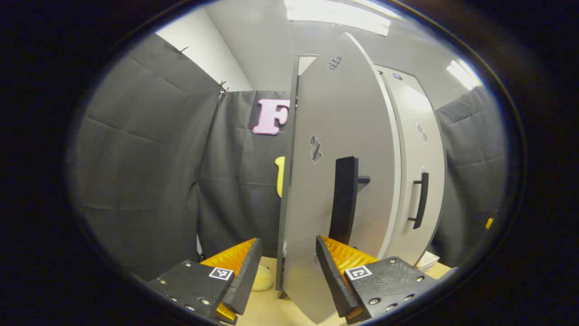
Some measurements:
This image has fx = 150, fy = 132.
Checking point 193,171 against point 266,72, the one with less depth is point 193,171.
From the lens, point 282,75 is about 2.349m away.
The camera is separated from point 253,98 by 1.052m.
As far as I can tell, point 183,203 is 0.677m from the camera.
